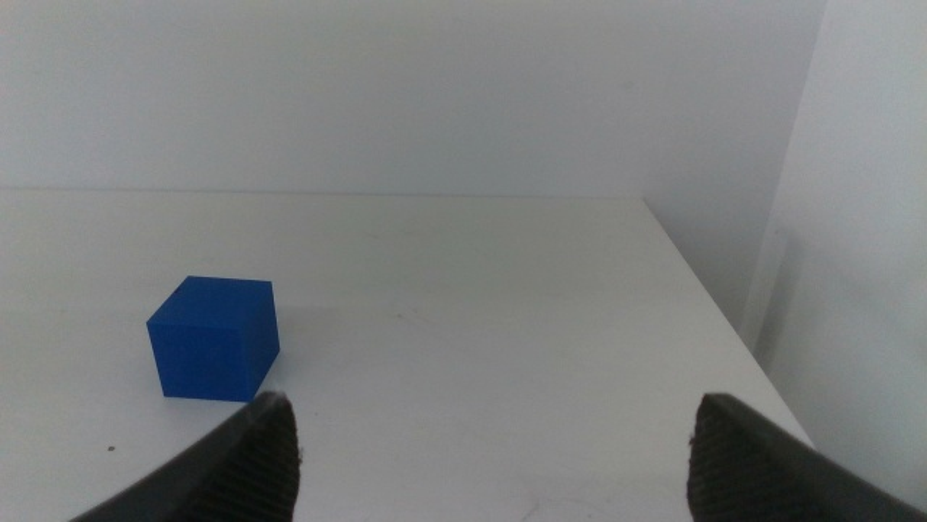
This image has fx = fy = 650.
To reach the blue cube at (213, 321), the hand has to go left.
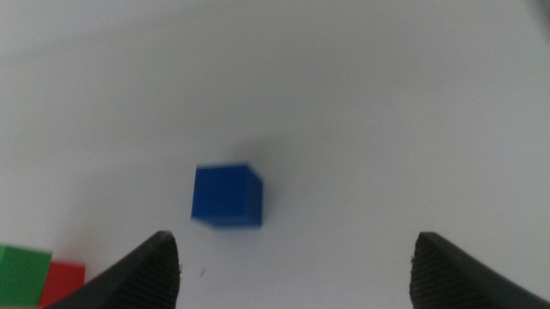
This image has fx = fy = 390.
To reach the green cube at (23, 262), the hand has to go left.
